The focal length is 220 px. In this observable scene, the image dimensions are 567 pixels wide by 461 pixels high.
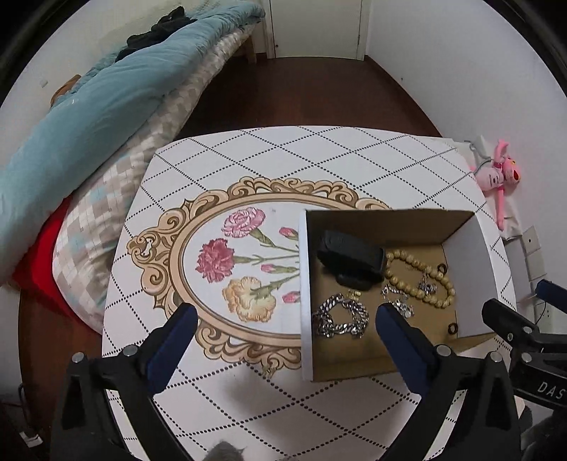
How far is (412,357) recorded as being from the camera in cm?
6.7

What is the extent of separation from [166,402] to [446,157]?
0.526 meters

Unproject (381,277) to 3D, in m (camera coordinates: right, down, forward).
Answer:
(0.084, 0.031, 0.174)

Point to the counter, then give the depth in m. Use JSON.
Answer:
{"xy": [248, 156], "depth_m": 0.286}

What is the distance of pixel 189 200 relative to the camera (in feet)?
0.848

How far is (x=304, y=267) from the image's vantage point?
0.460ft

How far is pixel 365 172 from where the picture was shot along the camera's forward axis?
10.40 inches

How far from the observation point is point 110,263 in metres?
0.262

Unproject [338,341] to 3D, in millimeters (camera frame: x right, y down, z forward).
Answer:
(49, 92, 180)

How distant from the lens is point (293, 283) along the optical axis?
0.683 ft

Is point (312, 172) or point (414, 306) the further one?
point (312, 172)

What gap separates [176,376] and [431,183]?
0.399 metres

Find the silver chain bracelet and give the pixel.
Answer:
(341, 316)

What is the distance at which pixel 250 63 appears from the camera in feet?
4.853

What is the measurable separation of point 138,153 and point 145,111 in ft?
0.335

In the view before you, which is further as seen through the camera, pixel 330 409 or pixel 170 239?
pixel 170 239

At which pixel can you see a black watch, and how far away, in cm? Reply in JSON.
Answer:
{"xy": [350, 257], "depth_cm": 16.0}

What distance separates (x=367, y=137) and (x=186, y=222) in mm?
289

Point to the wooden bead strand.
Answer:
(418,280)

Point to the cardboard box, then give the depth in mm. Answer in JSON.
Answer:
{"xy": [304, 283], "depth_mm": 135}

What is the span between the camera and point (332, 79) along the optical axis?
124.9cm

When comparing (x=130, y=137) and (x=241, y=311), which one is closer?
(x=241, y=311)
